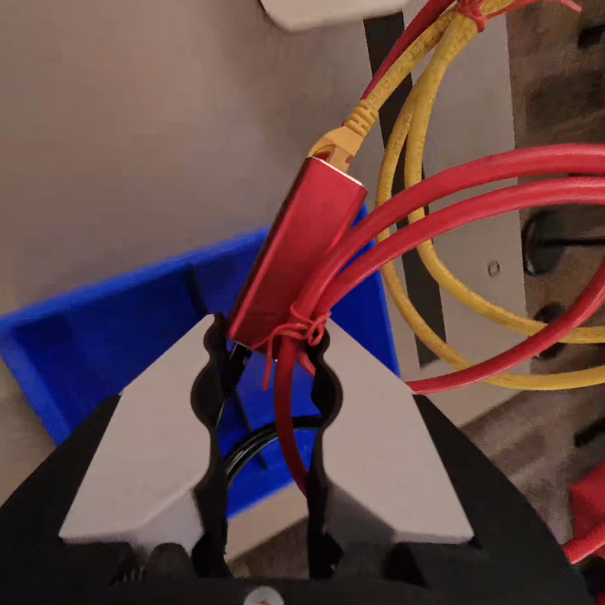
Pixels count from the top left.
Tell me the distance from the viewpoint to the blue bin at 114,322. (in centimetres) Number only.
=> 32.6
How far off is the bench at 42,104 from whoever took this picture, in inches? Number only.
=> 11.6
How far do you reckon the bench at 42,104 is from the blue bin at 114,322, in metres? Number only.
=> 0.177
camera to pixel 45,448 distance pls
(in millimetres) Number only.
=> 308
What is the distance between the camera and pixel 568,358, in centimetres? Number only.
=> 181.6
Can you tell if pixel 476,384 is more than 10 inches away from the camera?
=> yes
